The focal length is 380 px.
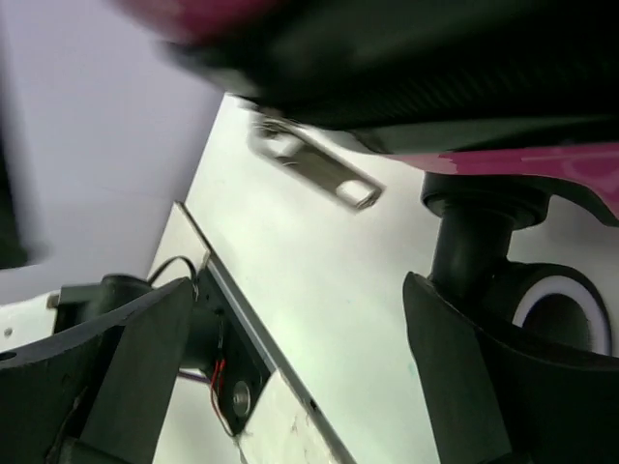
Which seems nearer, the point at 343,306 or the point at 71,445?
the point at 71,445

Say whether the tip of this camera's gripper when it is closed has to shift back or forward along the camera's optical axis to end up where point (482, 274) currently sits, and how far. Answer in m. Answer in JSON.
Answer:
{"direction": "back", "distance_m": 0.023}

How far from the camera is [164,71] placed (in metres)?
0.538

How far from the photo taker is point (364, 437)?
23.7 cm

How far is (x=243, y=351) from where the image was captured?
356mm

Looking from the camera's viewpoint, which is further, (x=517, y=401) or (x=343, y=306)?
(x=343, y=306)

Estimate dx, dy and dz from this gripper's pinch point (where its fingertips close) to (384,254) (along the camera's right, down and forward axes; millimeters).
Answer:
(54, -6, 105)

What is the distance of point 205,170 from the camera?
55.0 centimetres

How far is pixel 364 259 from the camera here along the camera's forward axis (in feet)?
0.880

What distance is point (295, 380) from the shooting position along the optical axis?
0.983 feet

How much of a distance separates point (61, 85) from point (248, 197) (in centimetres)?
30.0

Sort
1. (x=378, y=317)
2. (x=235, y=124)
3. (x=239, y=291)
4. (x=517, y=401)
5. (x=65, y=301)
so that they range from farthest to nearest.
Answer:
(x=235, y=124), (x=239, y=291), (x=65, y=301), (x=378, y=317), (x=517, y=401)

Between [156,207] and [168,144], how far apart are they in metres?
0.105

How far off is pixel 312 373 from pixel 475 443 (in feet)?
0.684

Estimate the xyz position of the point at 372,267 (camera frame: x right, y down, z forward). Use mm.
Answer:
(42, 22, 260)

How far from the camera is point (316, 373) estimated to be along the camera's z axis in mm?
283

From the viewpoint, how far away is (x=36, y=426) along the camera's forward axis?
0.212ft

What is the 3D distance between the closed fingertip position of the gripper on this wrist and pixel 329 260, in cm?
15.0

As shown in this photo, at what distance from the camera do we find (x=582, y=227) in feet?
0.547

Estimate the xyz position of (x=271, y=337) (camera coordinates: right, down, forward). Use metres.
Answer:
(-0.035, 0.090, 0.335)

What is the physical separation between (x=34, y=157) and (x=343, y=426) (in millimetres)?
522

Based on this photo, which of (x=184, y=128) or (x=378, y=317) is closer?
(x=378, y=317)

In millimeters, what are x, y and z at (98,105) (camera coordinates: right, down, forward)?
(-291, -176, 517)

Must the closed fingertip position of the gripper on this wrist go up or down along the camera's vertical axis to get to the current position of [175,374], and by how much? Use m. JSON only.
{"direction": "down", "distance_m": 0.029}

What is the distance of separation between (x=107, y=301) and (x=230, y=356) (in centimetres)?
12.4

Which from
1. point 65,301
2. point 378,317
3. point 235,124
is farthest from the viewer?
point 235,124

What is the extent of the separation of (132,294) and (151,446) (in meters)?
0.240
